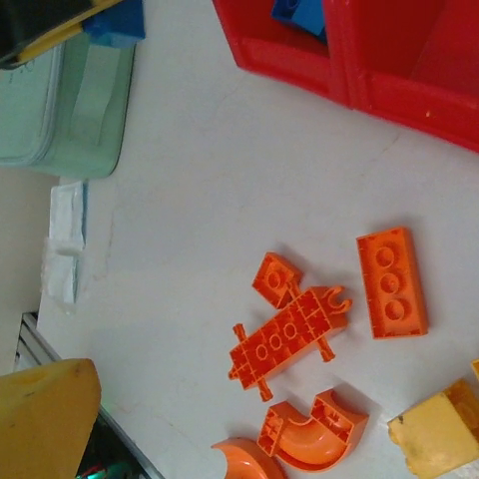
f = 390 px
**Question:** Sliding a ruler held flat across the picture from its bottom edge upward, which of the blue lego near column 117, row 27 or the orange two-by-three brick near column 387, row 256 does the ruler reach first?
**Answer:** the orange two-by-three brick

**Question:** To list the blue lego near column 117, row 27 ahead of the orange two-by-three brick near column 387, row 256 when naming things across the image from one edge to the other, which edge, left or right, do you begin at?
**Answer:** left

**Question:** If I tell someone standing where the camera is to look left of the orange two-by-three brick near column 387, row 256 to find the blue lego near column 117, row 27, is that correct advice?
**Answer:** yes

**Question:** After a quarter turn clockwise of the image, which of the blue lego near column 117, row 27 or the orange two-by-three brick near column 387, row 256 lies closer to the left edge?
**Answer:** the orange two-by-three brick

**Question:** Is nudging the yellow brick near column 443, row 433 to the left in the camera frame the way to close the gap between it and the gripper?
**Answer:** yes

